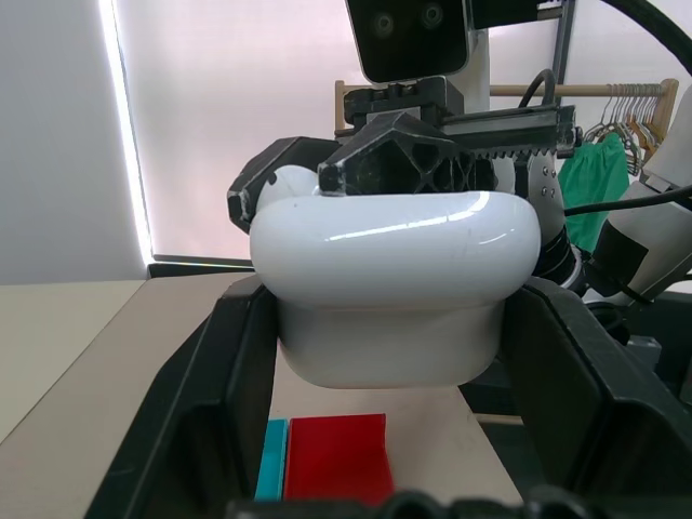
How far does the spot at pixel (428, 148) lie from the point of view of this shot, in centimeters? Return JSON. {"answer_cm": 9.4}
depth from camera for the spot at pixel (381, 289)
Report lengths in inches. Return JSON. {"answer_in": 2.9}
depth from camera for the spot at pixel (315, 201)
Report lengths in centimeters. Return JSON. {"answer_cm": 7.7}
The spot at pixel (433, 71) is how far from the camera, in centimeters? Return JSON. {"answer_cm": 15.3}
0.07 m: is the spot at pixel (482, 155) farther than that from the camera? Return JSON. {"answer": true}
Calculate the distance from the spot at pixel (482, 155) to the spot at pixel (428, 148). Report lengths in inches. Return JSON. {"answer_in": 1.5}
